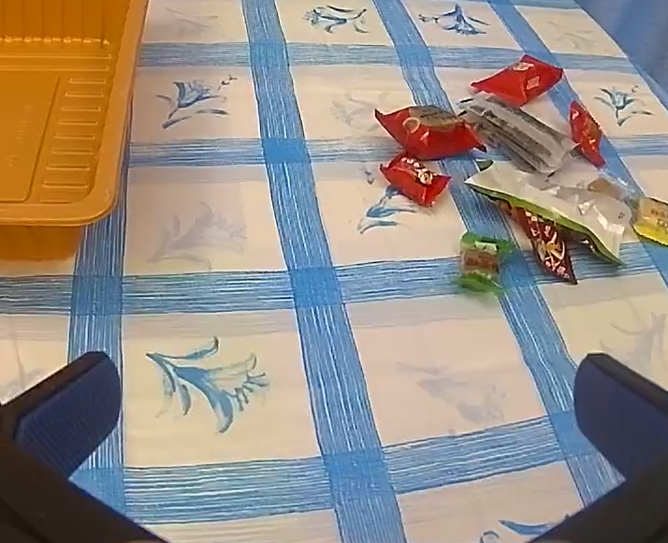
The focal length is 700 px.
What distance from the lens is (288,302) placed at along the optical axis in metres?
0.371

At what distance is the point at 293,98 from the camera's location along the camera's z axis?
486mm

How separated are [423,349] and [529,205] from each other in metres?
0.121

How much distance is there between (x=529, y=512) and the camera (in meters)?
0.308

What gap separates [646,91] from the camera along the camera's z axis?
569 mm

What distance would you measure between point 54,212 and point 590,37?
1.731 ft

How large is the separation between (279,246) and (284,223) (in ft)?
0.059

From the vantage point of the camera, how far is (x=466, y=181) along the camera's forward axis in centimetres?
45.7

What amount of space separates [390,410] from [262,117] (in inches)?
9.05

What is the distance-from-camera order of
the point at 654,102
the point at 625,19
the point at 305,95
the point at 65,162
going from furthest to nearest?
the point at 625,19 > the point at 654,102 > the point at 305,95 > the point at 65,162

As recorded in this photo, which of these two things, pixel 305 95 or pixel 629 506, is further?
pixel 305 95

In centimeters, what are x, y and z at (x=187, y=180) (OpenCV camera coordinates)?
(-9.0, -5.5, 42.0)

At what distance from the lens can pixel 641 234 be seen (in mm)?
439

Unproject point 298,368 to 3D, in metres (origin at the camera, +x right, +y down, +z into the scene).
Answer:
(-0.017, 0.048, 0.345)

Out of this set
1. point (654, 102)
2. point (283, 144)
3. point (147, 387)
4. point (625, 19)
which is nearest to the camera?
point (147, 387)

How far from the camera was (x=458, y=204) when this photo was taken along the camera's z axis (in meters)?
0.440

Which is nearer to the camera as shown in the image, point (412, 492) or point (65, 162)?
point (412, 492)

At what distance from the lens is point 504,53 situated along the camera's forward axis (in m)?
0.567

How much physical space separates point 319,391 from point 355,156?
179 mm

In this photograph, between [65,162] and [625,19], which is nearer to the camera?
[65,162]

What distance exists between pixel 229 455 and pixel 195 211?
15.5 centimetres

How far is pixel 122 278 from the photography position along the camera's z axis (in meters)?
0.365

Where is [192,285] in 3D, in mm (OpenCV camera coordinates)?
(-76, 8, 369)
